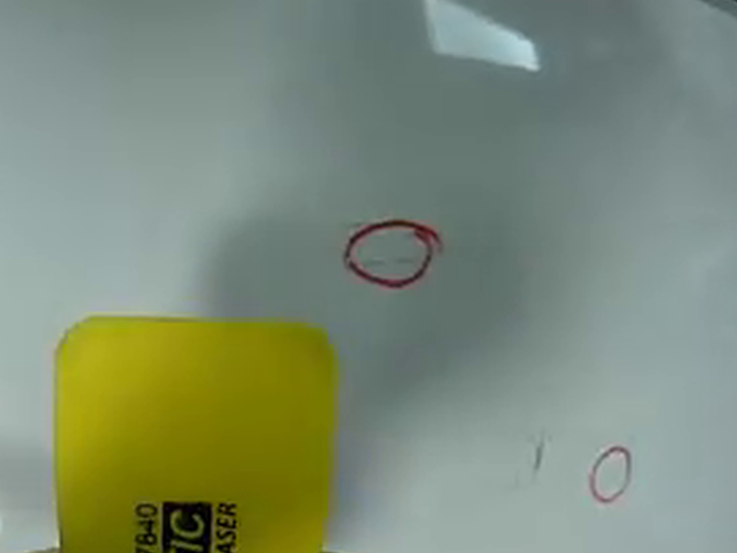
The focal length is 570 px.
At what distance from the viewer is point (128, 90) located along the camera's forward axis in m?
0.17

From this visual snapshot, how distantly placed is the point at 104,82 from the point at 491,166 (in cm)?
14.2

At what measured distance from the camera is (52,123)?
0.518ft

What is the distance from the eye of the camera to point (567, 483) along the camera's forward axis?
22.8 centimetres

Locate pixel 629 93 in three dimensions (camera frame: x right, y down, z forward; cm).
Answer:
(13.3, -8.7, 24.9)

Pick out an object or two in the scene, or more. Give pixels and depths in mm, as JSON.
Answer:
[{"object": "eraser", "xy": [191, 543], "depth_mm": 80}]

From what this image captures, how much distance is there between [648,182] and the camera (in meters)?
0.25

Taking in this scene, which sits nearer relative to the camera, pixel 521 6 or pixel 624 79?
pixel 521 6

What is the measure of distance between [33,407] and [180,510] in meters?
0.10

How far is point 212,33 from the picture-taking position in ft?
0.58

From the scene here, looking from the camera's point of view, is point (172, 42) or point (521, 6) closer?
point (172, 42)

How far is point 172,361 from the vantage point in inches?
3.28

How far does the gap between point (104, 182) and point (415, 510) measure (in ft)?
0.52

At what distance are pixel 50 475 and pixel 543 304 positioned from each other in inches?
7.52

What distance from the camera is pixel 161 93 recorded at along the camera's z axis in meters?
0.17

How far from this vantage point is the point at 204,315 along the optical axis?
17.4 centimetres

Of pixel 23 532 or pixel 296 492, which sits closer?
pixel 296 492

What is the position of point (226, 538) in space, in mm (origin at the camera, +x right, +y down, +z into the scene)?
(-21, 42, 82)
